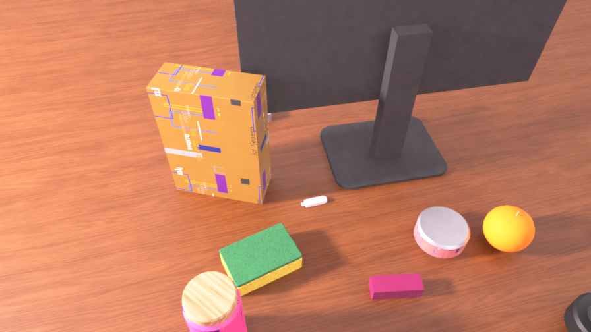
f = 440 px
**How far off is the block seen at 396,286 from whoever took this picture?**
roughly 653 mm

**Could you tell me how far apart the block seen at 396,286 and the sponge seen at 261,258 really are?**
roughly 206 mm

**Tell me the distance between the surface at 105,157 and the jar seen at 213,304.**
roughly 482 mm

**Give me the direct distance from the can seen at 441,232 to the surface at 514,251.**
roughly 131 mm

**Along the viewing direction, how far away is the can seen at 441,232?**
roughly 707 mm

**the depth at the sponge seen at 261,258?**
roughly 671 mm

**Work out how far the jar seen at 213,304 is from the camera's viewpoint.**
roughly 510 mm

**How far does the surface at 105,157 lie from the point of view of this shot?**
roughly 862 mm

